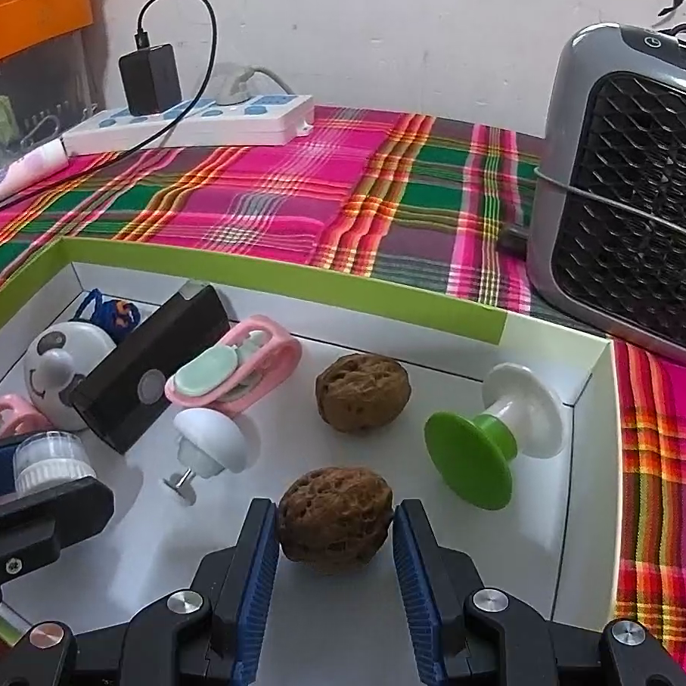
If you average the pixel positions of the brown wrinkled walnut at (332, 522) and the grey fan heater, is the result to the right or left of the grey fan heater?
Left.

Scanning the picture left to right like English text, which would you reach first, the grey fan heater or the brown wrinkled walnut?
The brown wrinkled walnut.

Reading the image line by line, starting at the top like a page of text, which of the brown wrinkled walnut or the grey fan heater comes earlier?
The grey fan heater.

